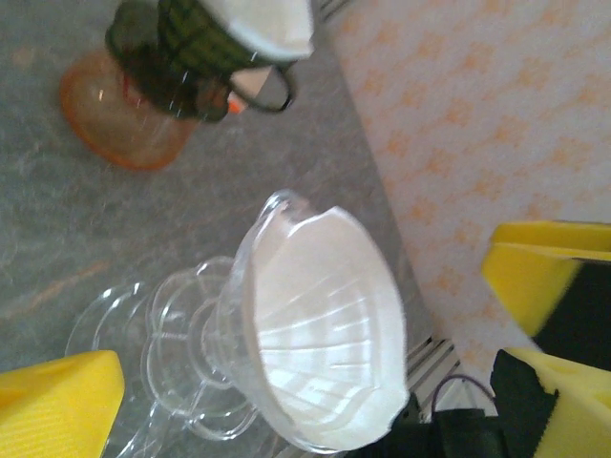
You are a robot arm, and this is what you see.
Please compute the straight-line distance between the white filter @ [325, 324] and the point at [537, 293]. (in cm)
10.3 centimeters.
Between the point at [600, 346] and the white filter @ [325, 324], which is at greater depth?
The white filter @ [325, 324].
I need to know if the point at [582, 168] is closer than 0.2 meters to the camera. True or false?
False.
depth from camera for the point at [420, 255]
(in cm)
73.2 centimeters.
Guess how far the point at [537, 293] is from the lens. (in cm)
14.4 centimeters.
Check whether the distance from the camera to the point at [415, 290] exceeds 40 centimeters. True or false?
True.
